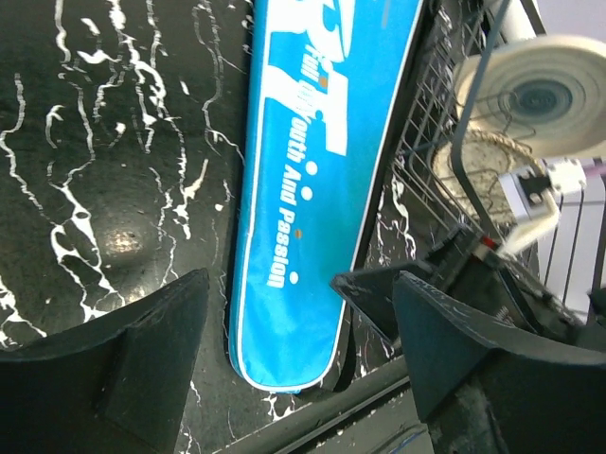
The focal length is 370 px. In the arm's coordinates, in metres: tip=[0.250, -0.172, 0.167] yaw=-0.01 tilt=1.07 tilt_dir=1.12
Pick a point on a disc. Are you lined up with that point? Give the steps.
Disc: at (542, 95)
Where the gripper would land if lowered straight down: (170, 263)
Gap right in the image ≈ 0.399 m
Gap up in the image ≈ 0.201 m
Image right, in the arm's axes = (cos(yaw), sin(yaw)) = (cos(-0.01), sin(-0.01)) = (1.000, -0.010)
Image up, in the arm's axes = (-sin(yaw), cos(yaw)) = (0.010, 1.000)
Move = gap right × image right + gap up × image up = 0.399 × (1.000, -0.010) + 0.201 × (0.010, 1.000) = (0.401, 0.197) m
Goal = tip + move = (0.250, -0.172) + (0.401, 0.197) = (0.651, 0.025) m
Length of the move = √(0.401² + 0.197²) = 0.447 m
Lined up (within 0.02 m)? 0.447 ≥ 0.02, so no
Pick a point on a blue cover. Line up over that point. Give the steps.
Blue cover: at (329, 57)
Where the gripper would land if lowered straight down: (170, 263)
Gap right in the image ≈ 0.141 m
Gap up in the image ≈ 0.199 m
Image right, in the arm's axes = (cos(yaw), sin(yaw)) = (cos(-0.01), sin(-0.01)) = (1.000, -0.010)
Image up, in the arm's axes = (-sin(yaw), cos(yaw)) = (0.010, 1.000)
Move = gap right × image right + gap up × image up = 0.141 × (1.000, -0.010) + 0.199 × (0.010, 1.000) = (0.143, 0.198) m
Goal = tip + move = (0.250, -0.172) + (0.143, 0.198) = (0.393, 0.026) m
Length of the move = √(0.143² + 0.198²) = 0.244 m
Already lined up (within 0.02 m)? 0.244 ≥ 0.02, so no
